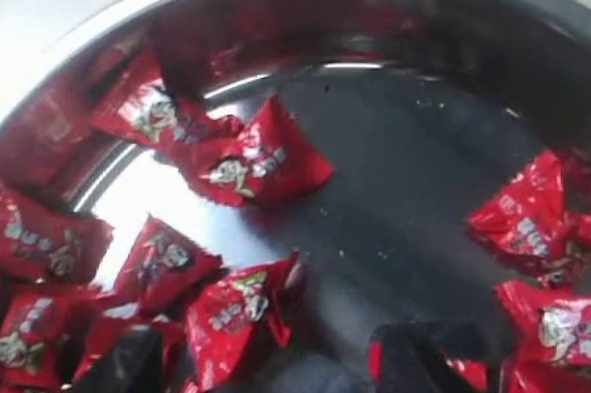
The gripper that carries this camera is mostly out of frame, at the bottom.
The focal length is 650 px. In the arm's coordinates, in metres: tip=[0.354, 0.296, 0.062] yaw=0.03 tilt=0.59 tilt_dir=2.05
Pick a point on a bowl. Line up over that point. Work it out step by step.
Bowl: pixel (432, 69)
Spot straight below the gripper: (338, 352)
Error right in the picture ≈ 0.029 m
Error up in the picture ≈ 0.085 m
Picture right, in the arm's axes = (cos(yaw), sin(yaw)) = (cos(0.03), sin(0.03)) = (1.000, 0.030)
Picture up, in the arm's axes = (-sin(yaw), cos(yaw)) = (-0.030, 1.000)
Move = error right × picture right + error up × picture up = 0.029 × (1.000, 0.030) + 0.085 × (-0.030, 1.000) = (0.026, 0.086) m
Target = tip + move = (0.354, 0.296) + (0.026, 0.086) = (0.380, 0.382) m
Length of the move = √(0.026² + 0.086²) = 0.090 m
Lined up already (within 0.02 m)? 0.090 ≥ 0.02, so no
